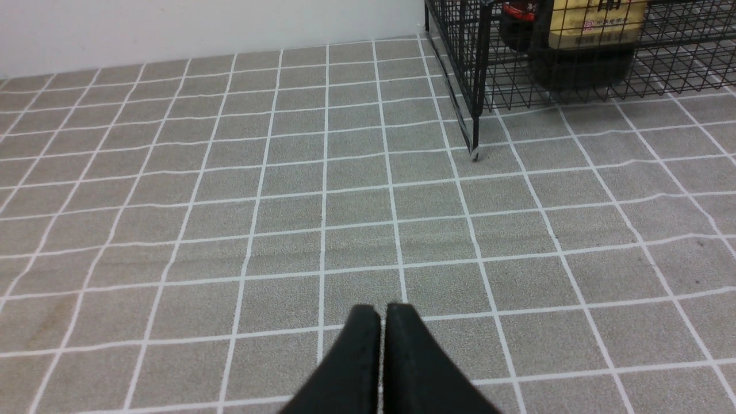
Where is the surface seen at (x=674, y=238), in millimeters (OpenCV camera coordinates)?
(182, 15, 313)

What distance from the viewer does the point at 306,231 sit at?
341 mm

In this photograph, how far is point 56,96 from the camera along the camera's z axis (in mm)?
516

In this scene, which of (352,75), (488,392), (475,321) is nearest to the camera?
(488,392)

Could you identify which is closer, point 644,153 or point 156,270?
point 156,270

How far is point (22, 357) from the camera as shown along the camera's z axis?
28.2cm

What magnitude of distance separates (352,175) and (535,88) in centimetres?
19.2

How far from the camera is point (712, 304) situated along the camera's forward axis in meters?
0.276

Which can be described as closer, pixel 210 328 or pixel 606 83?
pixel 210 328

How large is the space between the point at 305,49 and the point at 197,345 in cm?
37.4

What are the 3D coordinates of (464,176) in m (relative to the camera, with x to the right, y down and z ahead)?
(0.067, -0.026, 0.372)

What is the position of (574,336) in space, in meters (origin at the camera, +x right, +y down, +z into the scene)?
(0.104, 0.063, 0.267)

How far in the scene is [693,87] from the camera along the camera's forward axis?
44.1 centimetres

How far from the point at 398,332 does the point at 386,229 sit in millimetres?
239

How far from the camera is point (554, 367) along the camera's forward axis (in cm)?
25.5

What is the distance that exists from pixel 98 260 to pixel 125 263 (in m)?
0.020

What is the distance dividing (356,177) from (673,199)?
21.2 centimetres

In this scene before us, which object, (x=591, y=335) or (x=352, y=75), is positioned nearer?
(x=591, y=335)

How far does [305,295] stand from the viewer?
30.0 cm

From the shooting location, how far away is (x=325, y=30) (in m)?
0.553

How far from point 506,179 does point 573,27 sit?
0.114m

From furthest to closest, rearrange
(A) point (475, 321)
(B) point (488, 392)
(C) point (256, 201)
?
(C) point (256, 201)
(A) point (475, 321)
(B) point (488, 392)

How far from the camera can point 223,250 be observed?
1.096ft
